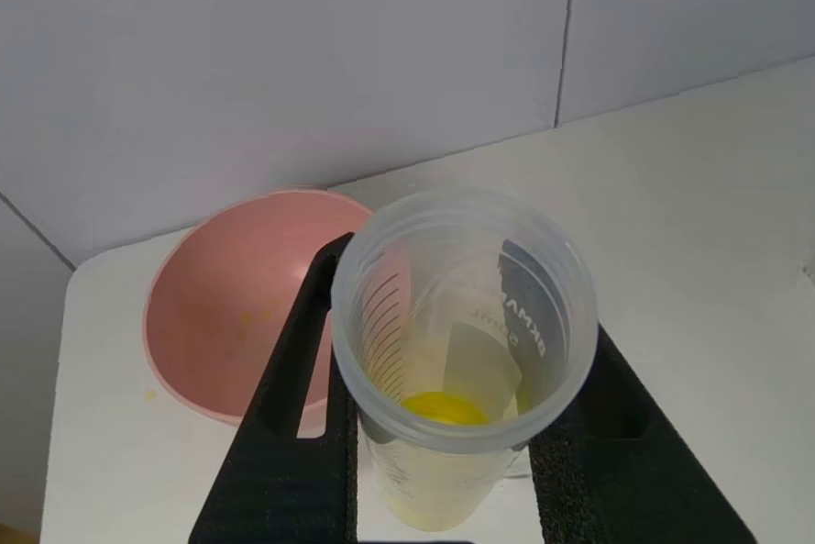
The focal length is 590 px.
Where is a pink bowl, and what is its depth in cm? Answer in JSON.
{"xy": [228, 278], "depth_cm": 39.0}
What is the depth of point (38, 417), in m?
0.644
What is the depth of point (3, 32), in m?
0.312
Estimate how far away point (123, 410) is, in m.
0.401
